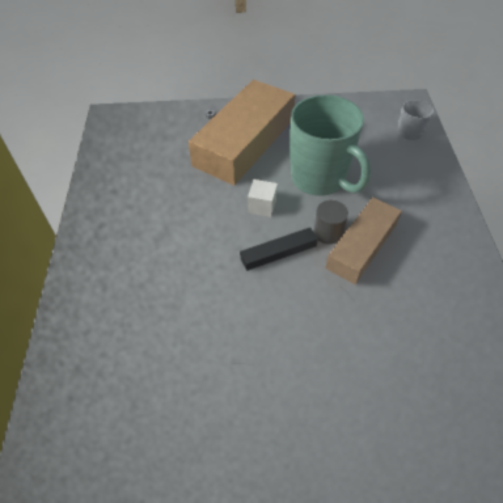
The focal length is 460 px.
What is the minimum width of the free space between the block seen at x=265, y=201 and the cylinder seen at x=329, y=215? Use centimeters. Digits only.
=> 5.4
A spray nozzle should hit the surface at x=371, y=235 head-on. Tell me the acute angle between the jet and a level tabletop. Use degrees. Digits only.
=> 90
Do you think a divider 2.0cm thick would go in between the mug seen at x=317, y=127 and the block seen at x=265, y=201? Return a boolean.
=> True
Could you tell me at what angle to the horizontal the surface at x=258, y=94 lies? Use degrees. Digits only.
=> 0
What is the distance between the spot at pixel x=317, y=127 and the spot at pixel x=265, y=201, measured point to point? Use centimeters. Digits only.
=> 12.6
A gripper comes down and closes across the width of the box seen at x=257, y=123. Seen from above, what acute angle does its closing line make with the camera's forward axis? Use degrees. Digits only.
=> 58
